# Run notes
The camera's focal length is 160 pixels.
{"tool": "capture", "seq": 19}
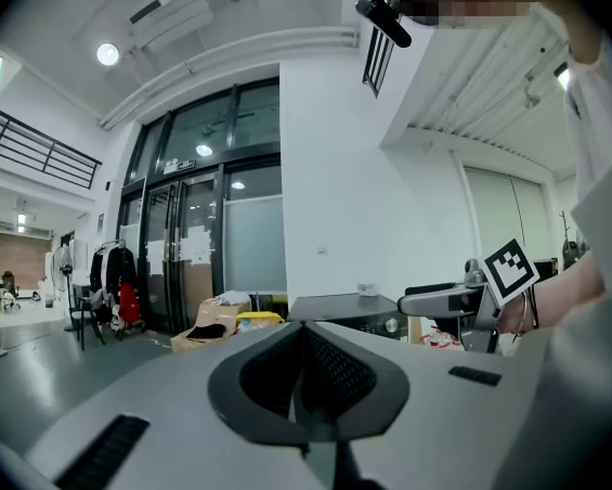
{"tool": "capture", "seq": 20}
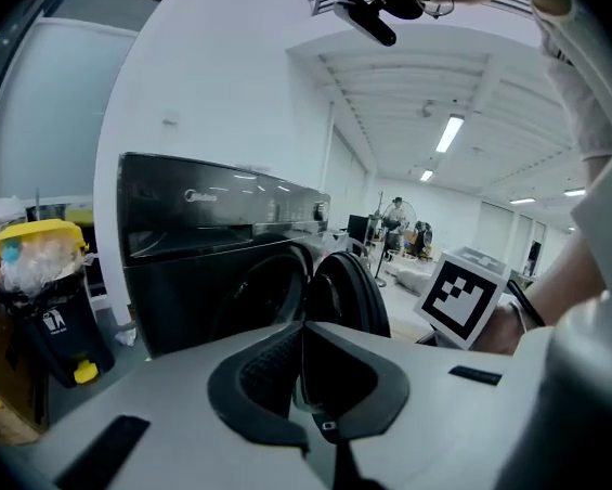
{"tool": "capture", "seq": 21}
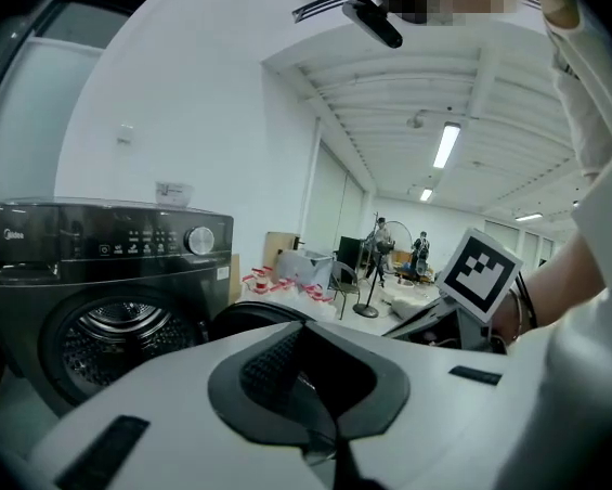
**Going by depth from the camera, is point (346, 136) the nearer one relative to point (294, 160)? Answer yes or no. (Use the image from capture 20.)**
no

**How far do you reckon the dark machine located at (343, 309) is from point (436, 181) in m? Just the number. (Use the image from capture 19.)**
1.97

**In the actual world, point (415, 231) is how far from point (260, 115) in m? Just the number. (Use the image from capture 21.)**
5.37

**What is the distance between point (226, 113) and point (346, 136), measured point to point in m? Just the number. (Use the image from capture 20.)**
2.77

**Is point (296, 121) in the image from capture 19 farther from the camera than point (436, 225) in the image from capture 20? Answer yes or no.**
no

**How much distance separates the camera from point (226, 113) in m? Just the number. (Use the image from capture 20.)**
0.90

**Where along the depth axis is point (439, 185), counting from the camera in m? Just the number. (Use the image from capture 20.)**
4.60

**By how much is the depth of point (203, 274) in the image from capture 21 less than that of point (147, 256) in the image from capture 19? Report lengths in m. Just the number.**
1.76

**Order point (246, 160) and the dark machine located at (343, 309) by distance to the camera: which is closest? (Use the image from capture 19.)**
dark machine located at (343, 309)

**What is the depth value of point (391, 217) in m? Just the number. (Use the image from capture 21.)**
5.13

